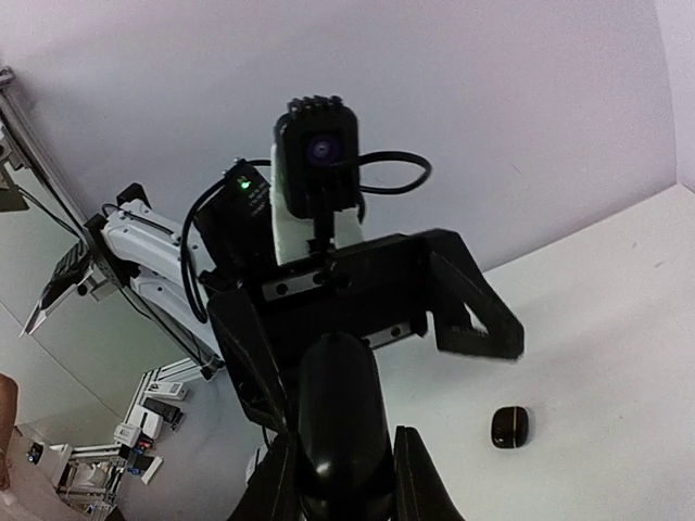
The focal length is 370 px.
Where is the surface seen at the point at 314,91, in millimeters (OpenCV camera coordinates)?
(-35, -235, 481)

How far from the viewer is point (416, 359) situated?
0.547 metres

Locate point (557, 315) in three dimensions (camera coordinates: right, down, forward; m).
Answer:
(0.314, 0.078, 0.473)

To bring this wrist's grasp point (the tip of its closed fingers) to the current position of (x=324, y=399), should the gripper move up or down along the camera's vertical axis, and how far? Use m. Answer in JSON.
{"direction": "up", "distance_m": 0.017}

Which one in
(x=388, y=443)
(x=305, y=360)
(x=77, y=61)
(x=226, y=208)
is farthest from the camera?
(x=77, y=61)

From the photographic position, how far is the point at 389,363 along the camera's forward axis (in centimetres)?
56.8

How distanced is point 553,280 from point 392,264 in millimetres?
452

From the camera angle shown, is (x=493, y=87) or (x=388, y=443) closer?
(x=388, y=443)

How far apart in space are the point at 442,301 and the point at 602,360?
13.79 inches

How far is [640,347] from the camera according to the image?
36.1 cm

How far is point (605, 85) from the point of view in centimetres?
44.8

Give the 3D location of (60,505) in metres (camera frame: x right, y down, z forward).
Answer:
(-0.655, 0.572, 0.571)

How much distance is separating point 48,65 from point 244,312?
626 millimetres

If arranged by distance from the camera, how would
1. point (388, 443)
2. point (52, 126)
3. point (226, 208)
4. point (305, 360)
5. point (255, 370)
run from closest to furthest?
point (388, 443)
point (305, 360)
point (255, 370)
point (226, 208)
point (52, 126)

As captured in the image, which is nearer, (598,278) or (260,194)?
(260,194)

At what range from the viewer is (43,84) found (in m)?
0.444

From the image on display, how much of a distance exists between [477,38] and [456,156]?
0.595ft

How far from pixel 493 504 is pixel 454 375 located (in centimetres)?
19.8

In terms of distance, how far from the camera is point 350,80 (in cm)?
47.2

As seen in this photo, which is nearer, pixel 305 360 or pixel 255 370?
pixel 305 360

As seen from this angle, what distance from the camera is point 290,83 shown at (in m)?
0.474

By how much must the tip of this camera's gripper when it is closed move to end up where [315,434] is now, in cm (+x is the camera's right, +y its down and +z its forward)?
(-0.5, -1.1, -1.2)

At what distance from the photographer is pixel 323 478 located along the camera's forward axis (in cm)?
7.1

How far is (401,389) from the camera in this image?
1.702ft

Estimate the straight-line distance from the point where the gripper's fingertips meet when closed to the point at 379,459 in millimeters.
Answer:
21

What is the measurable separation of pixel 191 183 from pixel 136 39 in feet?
0.815

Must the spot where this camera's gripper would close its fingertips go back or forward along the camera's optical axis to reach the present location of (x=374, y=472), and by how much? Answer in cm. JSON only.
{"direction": "back", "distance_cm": 2.0}
